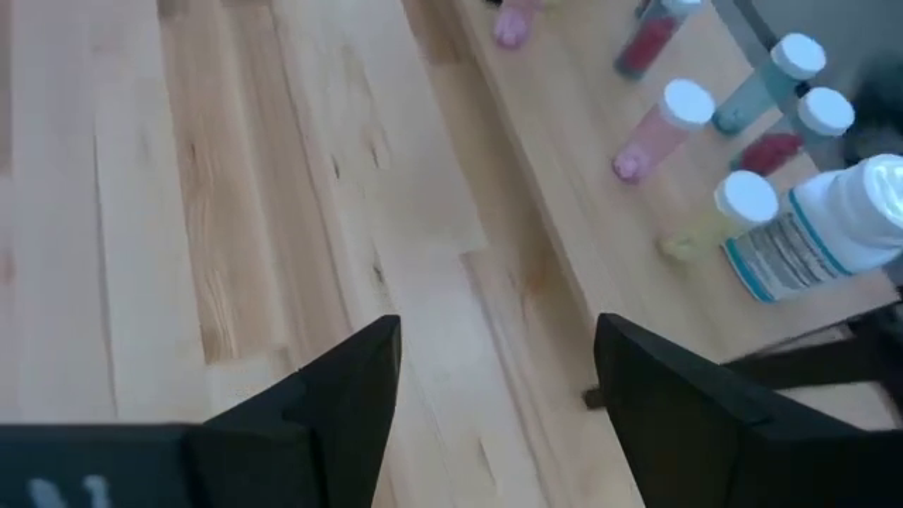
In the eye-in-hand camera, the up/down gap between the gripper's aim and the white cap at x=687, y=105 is 0.05 m up.
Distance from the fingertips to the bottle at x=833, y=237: 0.19 m.
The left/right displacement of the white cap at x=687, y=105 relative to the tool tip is 0.10 m to the right.
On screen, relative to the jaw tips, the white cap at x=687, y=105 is higher.
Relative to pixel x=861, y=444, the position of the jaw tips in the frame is higher.
